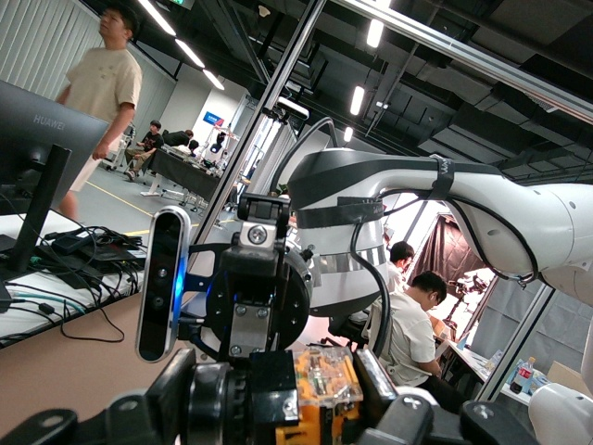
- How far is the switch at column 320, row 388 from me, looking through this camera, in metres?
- It's about 0.130 metres away.
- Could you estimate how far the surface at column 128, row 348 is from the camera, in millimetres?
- About 826 millimetres.
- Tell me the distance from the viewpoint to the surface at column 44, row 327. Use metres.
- Approximately 0.744 metres.
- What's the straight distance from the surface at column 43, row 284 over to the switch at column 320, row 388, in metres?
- I'd say 1.002 metres.
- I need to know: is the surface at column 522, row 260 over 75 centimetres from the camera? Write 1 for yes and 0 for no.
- 0
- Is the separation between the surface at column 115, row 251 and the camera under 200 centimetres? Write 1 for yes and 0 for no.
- 1
